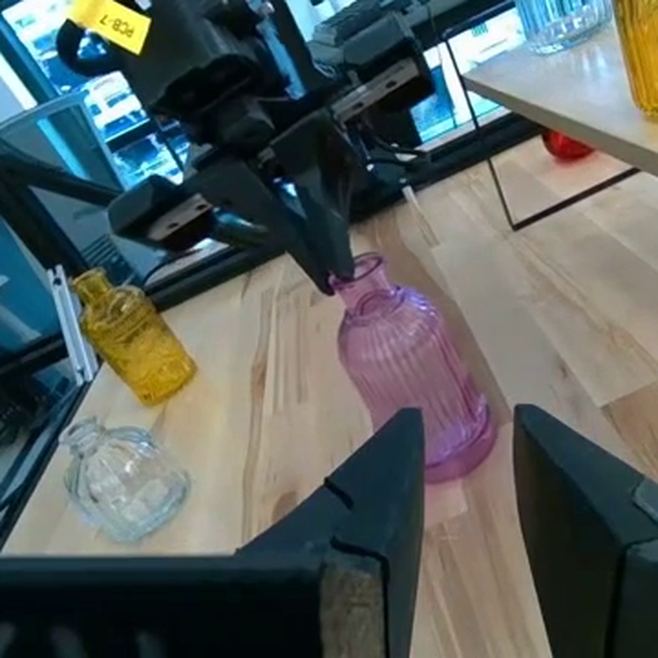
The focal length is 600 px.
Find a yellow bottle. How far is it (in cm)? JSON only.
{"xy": [123, 328], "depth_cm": 52.8}
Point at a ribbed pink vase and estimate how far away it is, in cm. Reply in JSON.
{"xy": [399, 357], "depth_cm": 28.3}
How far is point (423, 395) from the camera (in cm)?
29.5
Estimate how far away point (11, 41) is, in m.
3.057
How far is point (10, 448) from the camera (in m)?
2.765
